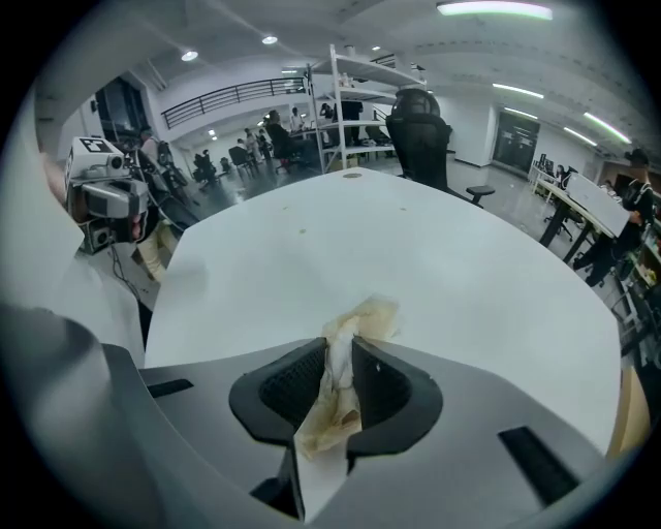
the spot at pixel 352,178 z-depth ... 41.3cm
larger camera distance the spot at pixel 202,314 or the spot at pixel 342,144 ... the spot at pixel 342,144
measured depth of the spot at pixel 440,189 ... 71.7cm
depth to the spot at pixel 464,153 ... 372.8cm
